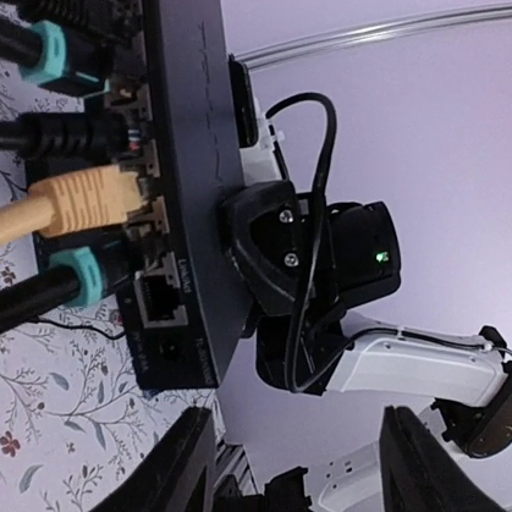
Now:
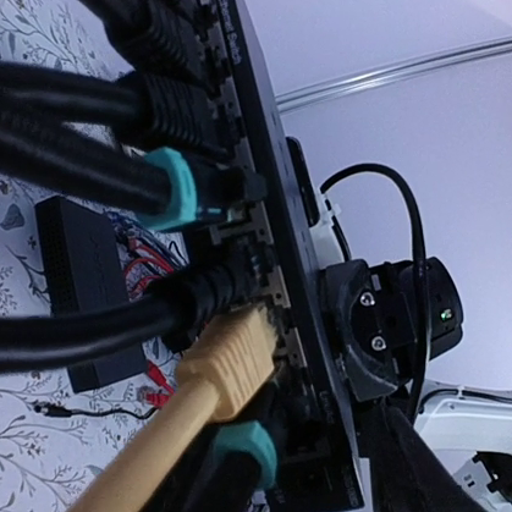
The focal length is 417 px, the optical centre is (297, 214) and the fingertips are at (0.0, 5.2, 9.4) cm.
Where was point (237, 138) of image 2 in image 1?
[135, 32]
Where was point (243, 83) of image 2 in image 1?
out of view
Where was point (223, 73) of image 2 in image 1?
out of view
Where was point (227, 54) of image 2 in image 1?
out of view
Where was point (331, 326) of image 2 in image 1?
[223, 220]
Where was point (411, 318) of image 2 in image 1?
[331, 244]
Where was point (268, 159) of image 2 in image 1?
[155, 49]
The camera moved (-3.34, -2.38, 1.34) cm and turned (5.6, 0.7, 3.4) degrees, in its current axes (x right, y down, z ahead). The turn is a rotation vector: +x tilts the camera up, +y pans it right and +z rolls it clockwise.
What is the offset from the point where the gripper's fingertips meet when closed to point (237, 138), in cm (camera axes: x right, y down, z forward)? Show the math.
Same point in image 1: (135, 32)
Lens distortion: too large to triangulate
Estimated depth ≈ 8.9 cm
Right of the camera = (x − centre x) × depth ÷ focal length = (237 − 297) × 8.9 ÷ 417 = -1.3 cm
Down from the camera = (y − centre y) × depth ÷ focal length = (138 − 214) × 8.9 ÷ 417 = -1.6 cm
Offset = (right, down, depth) − fingertips = (-1.3, -1.6, 8.9) − (0.0, 5.2, 9.4) = (-1.3, -6.8, -0.5) cm
Between the fingers? no
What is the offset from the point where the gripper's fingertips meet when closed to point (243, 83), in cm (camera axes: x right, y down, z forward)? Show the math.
Same point in image 1: out of view, so can't triangulate
Estimated depth ≈ 9.0 cm
Right of the camera = (x − centre x) × depth ÷ focal length = (243 − 297) × 9.0 ÷ 417 = -1.2 cm
Down from the camera = (y − centre y) × depth ÷ focal length = (83 − 214) × 9.0 ÷ 417 = -2.8 cm
Offset = (right, down, depth) − fingertips = (-1.2, -2.8, 9.0) − (0.0, 5.2, 9.4) = (-1.2, -8.0, -0.4) cm
Between the fingers? no
